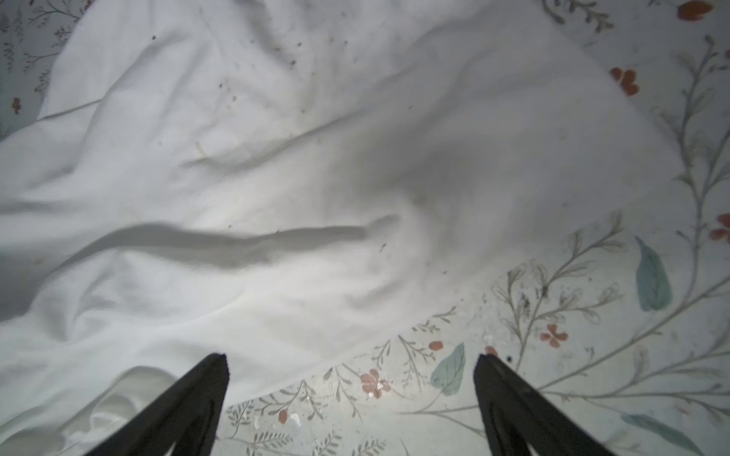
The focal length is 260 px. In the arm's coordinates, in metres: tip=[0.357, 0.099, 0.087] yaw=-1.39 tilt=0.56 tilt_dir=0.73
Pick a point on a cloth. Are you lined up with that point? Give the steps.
Cloth: pixel (275, 167)
Going straight down, the gripper lands at: (385, 306)
Offset right in the picture ≈ -0.078 m
Offset up in the picture ≈ 0.087 m
Picture right, in the arm's axes = (cos(yaw), sin(yaw)) = (cos(-1.39), sin(-1.39)) = (0.180, -0.984)
Picture up, in the arm's axes = (-sin(yaw), cos(yaw)) = (0.984, 0.180)
Move = offset right · picture right + offset up · picture up = -0.078 · (0.180, -0.984) + 0.087 · (0.984, 0.180) = (0.072, 0.092) m
Goal = tip + move = (0.357, 0.099) + (0.072, 0.092) = (0.429, 0.191) m
Length of the move = √(0.072² + 0.092²) = 0.117 m
Lined up (within 0.02 m)? 0.117 ≥ 0.02, so no
